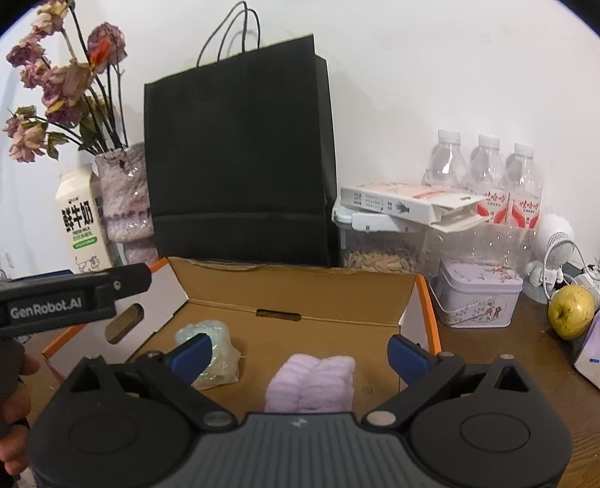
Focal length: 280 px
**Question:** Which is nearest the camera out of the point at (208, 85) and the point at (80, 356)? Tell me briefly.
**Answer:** Should be the point at (80, 356).

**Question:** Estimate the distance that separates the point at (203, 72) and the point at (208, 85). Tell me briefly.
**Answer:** Around 2.2 centimetres.

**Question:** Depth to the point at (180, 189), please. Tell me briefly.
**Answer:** 33.1 centimetres, roughly.

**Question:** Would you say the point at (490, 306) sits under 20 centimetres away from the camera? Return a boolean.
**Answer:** False

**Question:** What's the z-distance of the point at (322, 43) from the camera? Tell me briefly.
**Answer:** Depth: 30.0 centimetres.

